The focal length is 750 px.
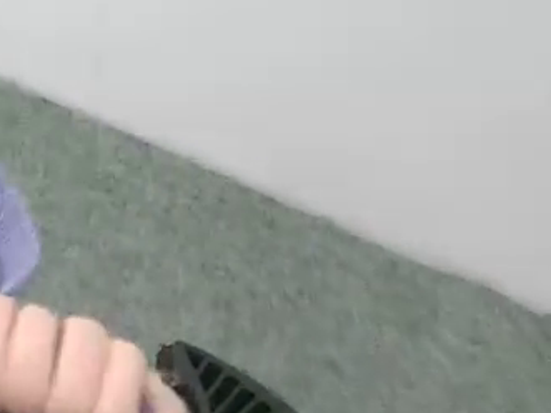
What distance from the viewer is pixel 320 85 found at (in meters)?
0.404

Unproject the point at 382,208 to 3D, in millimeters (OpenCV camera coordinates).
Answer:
(63, 2, 452)

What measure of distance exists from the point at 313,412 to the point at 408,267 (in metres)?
0.120

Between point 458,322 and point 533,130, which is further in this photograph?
point 458,322

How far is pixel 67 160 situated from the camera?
0.424 m

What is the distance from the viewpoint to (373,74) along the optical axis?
0.392 m

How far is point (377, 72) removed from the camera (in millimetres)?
391

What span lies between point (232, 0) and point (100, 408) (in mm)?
318

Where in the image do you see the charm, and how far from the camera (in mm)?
(57, 380), 92 mm

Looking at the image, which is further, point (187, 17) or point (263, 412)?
point (187, 17)

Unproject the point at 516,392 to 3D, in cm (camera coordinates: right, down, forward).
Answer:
(12.9, 10.0, 41.7)

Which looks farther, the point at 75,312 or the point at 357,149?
the point at 357,149

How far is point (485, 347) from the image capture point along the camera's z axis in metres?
0.430

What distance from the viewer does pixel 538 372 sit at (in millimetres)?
431

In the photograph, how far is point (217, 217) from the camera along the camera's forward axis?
1.415 feet

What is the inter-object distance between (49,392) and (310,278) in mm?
335

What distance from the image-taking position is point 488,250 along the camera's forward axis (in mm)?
453

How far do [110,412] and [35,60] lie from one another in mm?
381
